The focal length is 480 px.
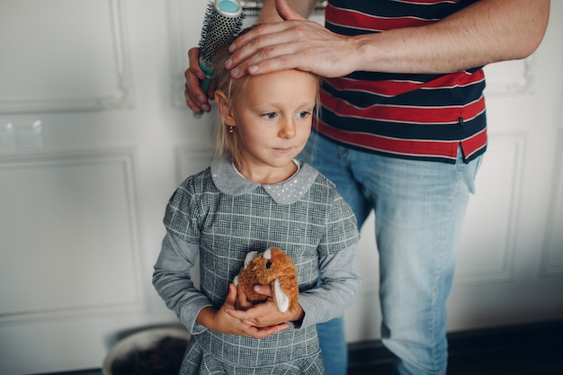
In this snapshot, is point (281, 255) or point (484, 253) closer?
point (281, 255)

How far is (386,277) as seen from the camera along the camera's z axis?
3.86 feet

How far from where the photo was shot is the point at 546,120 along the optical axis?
1.73 metres

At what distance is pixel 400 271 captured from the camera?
1.14 meters

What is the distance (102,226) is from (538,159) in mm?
1561

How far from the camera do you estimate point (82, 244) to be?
162cm

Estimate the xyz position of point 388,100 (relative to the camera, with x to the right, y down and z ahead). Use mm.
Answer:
(235, -192, 1066)

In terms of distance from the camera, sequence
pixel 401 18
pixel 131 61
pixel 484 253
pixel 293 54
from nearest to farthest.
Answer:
pixel 293 54 < pixel 401 18 < pixel 131 61 < pixel 484 253

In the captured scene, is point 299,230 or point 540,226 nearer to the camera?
point 299,230

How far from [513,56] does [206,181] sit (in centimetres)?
64

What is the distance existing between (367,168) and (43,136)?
101cm

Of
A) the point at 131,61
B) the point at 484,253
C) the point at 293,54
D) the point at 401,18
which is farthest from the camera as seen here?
the point at 484,253

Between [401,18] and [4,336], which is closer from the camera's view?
[401,18]

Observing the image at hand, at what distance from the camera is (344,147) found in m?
1.17

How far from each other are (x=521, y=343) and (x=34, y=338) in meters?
1.85

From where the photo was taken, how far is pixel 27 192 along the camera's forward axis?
1.54 metres

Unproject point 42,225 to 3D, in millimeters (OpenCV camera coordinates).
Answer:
(-780, 123, 1580)

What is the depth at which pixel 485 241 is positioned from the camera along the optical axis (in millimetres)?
1837

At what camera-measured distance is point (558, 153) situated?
177 centimetres

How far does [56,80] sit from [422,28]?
108cm

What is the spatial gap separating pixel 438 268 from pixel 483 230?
0.79 m

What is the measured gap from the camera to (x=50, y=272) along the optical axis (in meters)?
1.62

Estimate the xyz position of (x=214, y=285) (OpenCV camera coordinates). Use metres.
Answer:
(-0.14, 0.20, 0.98)
